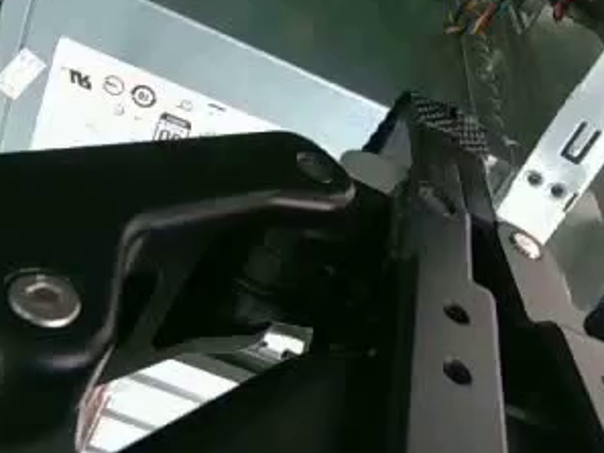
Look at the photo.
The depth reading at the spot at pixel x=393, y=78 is 230 mm.
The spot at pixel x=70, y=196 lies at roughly 91 mm from the camera.
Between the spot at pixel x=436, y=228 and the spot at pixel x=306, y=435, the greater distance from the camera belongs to the spot at pixel x=436, y=228.
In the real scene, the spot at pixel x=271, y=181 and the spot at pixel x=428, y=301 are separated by 27 mm, point to point.
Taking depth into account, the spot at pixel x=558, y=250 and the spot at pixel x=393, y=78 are 218 mm apart.
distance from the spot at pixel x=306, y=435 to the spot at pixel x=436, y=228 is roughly 44 mm
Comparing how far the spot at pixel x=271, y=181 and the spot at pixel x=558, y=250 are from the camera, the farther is the spot at pixel x=558, y=250.
